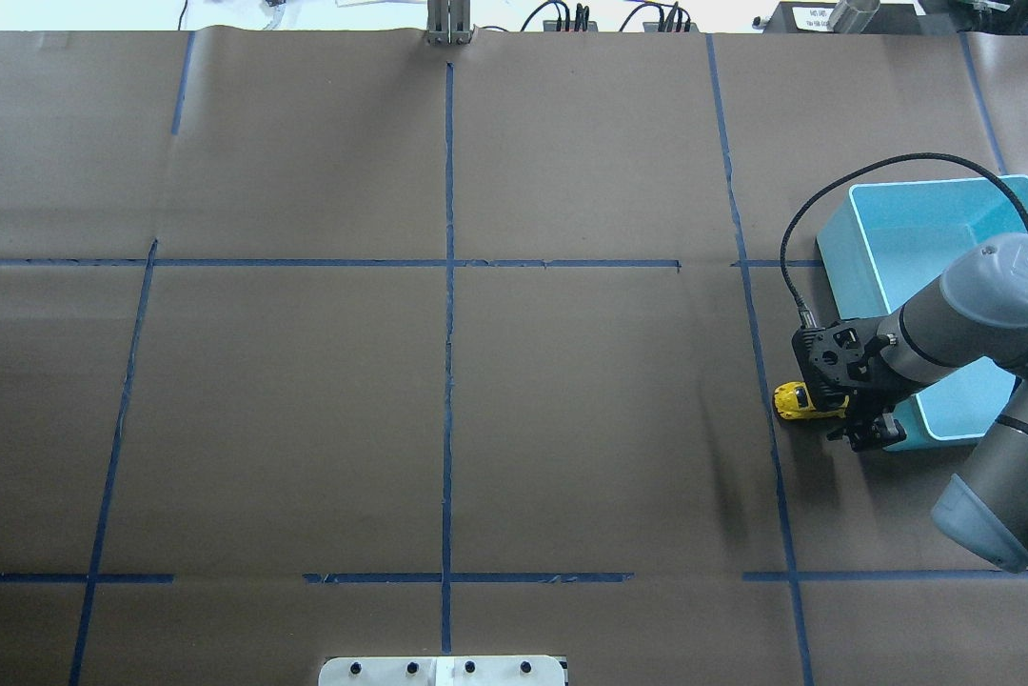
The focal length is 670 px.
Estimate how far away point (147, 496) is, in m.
0.79
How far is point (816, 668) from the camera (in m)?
0.73
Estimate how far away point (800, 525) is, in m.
0.78
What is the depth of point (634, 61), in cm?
102.2
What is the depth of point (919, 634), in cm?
73.8
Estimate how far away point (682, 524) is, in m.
0.78
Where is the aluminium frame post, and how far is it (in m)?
(448, 21), 0.993 m
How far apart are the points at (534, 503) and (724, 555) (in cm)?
22.5
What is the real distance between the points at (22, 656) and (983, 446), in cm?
95.9
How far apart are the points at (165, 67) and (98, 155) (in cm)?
17.7
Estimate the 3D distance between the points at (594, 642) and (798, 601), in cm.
23.8
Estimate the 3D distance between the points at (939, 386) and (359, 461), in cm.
72.6
